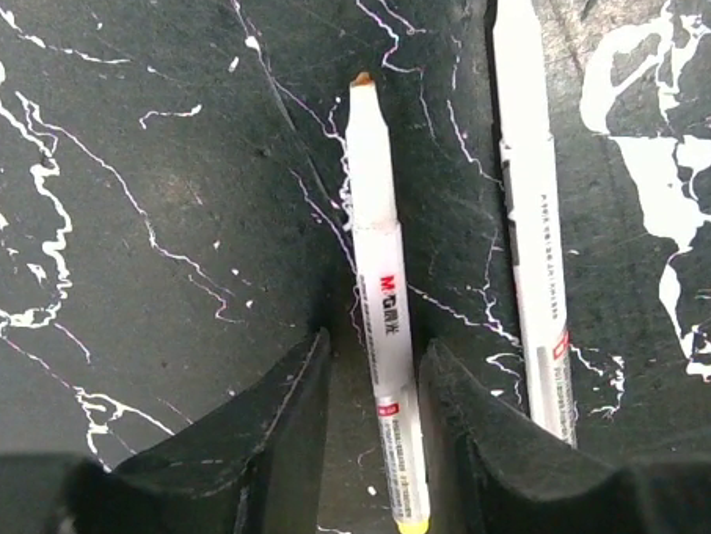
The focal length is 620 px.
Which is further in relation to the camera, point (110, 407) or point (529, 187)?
point (110, 407)

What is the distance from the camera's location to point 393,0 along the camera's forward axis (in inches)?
4.22

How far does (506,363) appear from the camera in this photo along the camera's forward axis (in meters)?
0.15

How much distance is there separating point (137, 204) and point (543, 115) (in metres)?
0.08

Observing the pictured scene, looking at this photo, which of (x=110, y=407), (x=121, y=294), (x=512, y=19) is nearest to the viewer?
(x=512, y=19)

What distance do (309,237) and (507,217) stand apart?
42 mm

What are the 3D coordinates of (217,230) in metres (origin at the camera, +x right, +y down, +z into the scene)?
(-0.030, -0.008, 0.134)

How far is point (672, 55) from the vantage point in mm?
109

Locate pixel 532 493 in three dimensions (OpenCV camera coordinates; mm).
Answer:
(12, 16, 42)

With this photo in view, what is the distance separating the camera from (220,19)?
11.1cm

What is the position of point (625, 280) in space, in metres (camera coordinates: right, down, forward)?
(0.061, 0.003, 0.136)

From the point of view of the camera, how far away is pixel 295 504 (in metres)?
0.09

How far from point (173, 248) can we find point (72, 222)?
0.072 feet

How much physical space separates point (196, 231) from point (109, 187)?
0.065 feet

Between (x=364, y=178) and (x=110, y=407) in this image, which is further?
(x=110, y=407)

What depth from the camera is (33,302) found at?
148 mm

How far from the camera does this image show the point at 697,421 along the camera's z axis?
158 mm

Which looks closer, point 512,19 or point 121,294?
point 512,19

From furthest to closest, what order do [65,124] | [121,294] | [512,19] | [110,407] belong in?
1. [110,407]
2. [121,294]
3. [65,124]
4. [512,19]

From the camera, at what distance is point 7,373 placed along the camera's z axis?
160mm

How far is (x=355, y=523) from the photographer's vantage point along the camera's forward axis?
0.19 metres

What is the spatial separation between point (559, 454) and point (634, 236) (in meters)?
0.07

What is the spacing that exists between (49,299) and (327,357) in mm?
68
